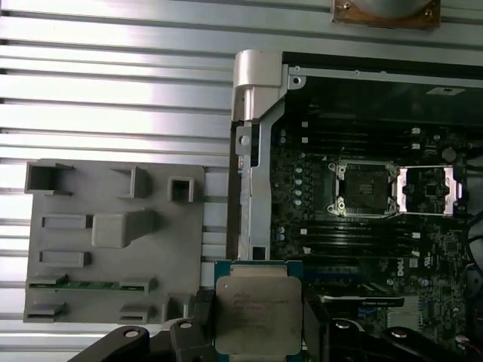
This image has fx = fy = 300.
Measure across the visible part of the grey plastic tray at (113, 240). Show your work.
True size ≈ 21.8 cm
Edge pixels: (30, 240), (201, 244)
Apparent size = √((201 - 30)² + (244 - 240)²) = 171 px
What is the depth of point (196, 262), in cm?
39.1
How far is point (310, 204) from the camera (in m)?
0.39
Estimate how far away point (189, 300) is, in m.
0.38
